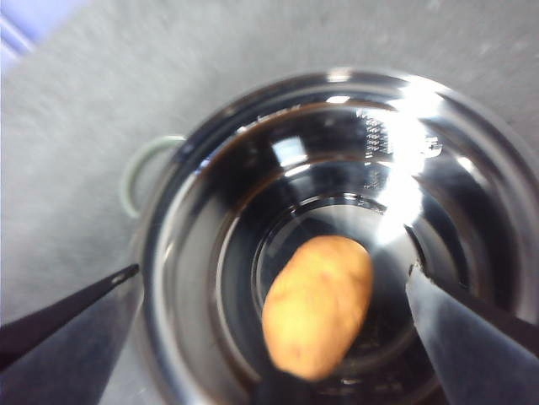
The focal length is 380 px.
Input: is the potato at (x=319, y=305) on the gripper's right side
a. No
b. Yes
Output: b
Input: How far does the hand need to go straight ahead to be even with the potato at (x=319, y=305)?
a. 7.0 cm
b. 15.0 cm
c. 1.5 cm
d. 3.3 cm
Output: a
